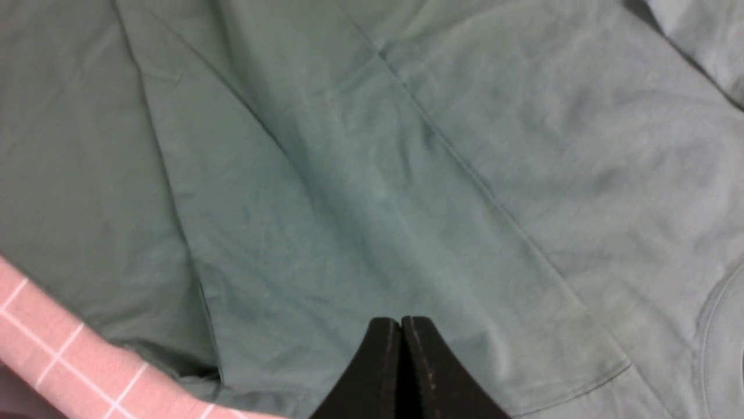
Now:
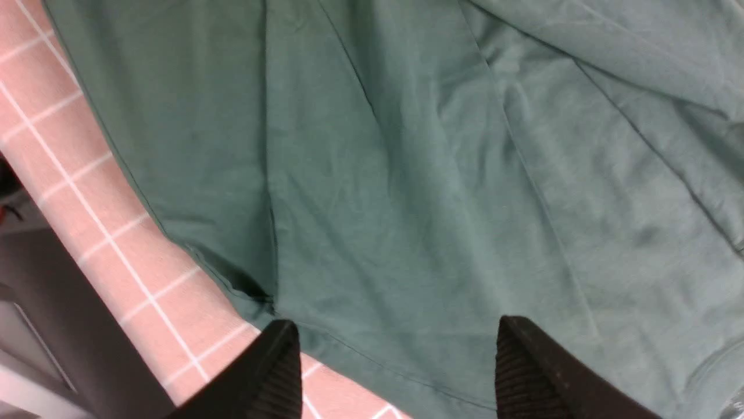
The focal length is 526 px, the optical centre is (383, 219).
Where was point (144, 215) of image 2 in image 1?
[83, 324]
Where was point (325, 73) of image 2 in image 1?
[217, 119]
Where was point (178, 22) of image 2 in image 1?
[60, 117]
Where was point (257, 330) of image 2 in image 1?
[223, 407]
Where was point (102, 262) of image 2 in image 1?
[57, 382]
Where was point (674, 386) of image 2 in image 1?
[681, 332]
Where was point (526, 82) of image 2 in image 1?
[430, 60]
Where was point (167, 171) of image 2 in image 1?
[89, 270]
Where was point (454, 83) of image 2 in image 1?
[352, 86]
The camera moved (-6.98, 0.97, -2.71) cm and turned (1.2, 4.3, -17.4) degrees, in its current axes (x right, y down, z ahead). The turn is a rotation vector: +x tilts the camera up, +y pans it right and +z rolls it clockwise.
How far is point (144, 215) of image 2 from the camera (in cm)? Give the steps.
In image 1: (83, 324)
Lens distortion: small
With the camera's turn undone = (83, 324) rotated by (-1.2, -4.3, 17.4) degrees = (7, 235)
Disparity in x = 7 − 144 = -137 px
Pixels from centre = 7 − 383 = -376 px
Depth = (focal length × move right − pixels from centre × move ahead) / disparity = (526 × (-6.98) − (-376) × (-2.71)) / (-137) = (-3671.48 − 1018.96) / (-137) = -4690.44 / (-137) = 34.2 cm
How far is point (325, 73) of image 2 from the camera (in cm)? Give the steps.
In image 1: (217, 119)
Lens distortion: small
With the camera's turn undone = (217, 119) rotated by (-1.2, -4.3, 17.4) degrees = (211, 76)
Disparity in x = 211 − 325 = -114 px
Pixels from centre = 211 − 383 = -172 px
Depth = (focal length × move right − pixels from centre × move ahead) / disparity = (526 × (-6.98) − (-172) × (-2.71)) / (-114) = (-3671.48 − 466.12) / (-114) = -4137.6 / (-114) = 36.3 cm
